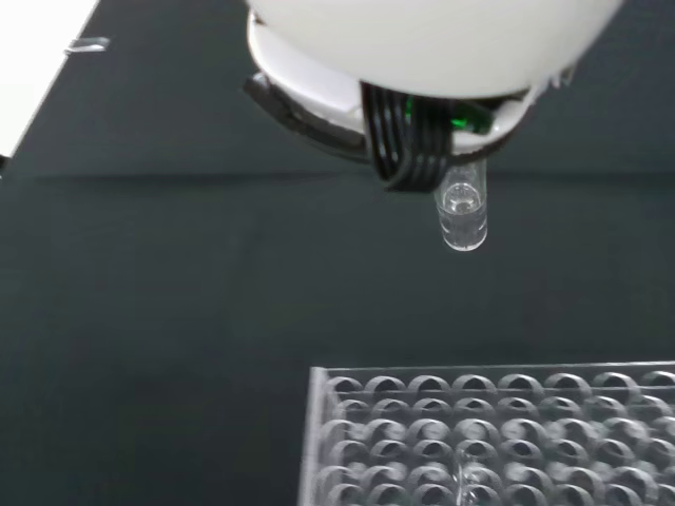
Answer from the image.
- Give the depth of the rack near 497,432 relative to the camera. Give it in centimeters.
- Looks like 38.7 centimeters.
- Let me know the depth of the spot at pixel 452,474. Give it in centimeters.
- 37.8 centimeters.
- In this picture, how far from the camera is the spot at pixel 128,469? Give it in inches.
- Looks like 16.8 inches.
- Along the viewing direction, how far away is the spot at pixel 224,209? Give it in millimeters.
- It's roughly 536 millimeters from the lens.
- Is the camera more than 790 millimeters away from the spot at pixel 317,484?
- No
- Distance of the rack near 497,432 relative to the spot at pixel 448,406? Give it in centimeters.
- They're about 3.3 centimeters apart.
